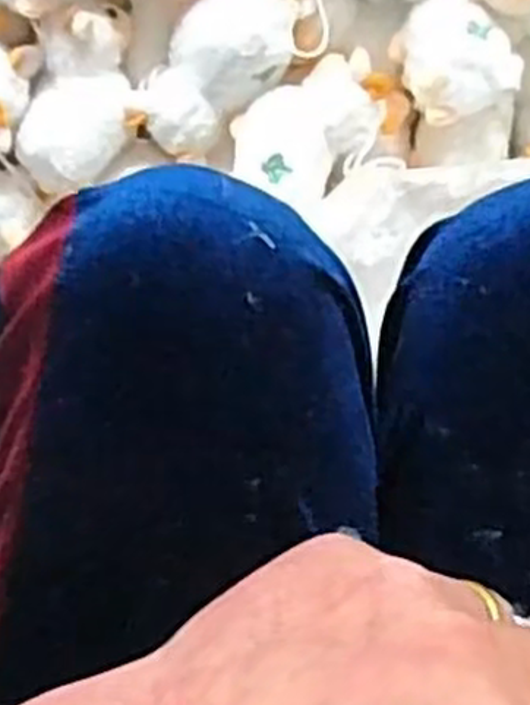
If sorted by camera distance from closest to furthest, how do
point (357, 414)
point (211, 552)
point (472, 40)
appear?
1. point (211, 552)
2. point (357, 414)
3. point (472, 40)

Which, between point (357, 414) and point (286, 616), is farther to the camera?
point (357, 414)

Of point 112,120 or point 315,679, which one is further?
point 112,120

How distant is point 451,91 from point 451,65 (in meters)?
0.015

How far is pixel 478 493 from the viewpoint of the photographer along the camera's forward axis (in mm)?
327

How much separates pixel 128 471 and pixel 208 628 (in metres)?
0.078

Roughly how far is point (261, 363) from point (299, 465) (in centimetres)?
3.5

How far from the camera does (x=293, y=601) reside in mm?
236

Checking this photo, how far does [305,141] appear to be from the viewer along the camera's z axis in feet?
2.297

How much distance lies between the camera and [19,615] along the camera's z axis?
0.304 metres

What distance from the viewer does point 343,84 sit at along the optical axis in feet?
2.303

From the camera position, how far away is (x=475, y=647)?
21.8cm

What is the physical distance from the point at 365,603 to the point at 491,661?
0.098 feet

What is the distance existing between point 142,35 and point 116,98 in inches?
2.07

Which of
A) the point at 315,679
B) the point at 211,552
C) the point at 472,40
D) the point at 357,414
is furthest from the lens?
the point at 472,40

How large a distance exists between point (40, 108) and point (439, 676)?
574 mm

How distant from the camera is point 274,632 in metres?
0.230

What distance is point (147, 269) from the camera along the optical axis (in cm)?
31.0

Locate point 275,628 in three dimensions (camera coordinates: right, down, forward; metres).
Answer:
(0.003, 0.062, 0.231)

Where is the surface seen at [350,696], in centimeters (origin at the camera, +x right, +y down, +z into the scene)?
(1.8, 7.2, 21.3)

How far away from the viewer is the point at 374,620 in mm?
224

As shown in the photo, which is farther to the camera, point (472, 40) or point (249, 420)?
point (472, 40)

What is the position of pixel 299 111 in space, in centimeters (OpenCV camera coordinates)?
(2.2, -15.3, 70.7)
